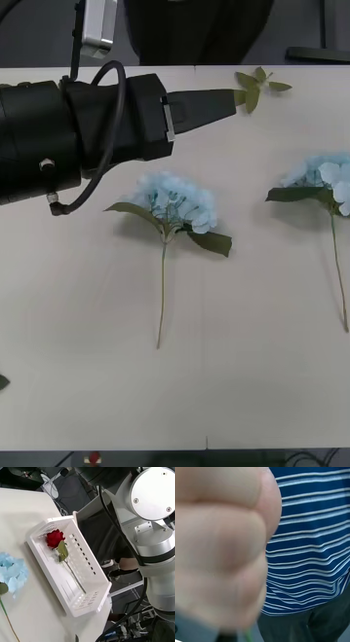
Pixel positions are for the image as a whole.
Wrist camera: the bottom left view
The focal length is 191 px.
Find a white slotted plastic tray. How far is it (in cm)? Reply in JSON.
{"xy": [94, 581], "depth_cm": 88.4}
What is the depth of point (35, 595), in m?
0.601
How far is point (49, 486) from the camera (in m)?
2.924
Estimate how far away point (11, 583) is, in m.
0.420
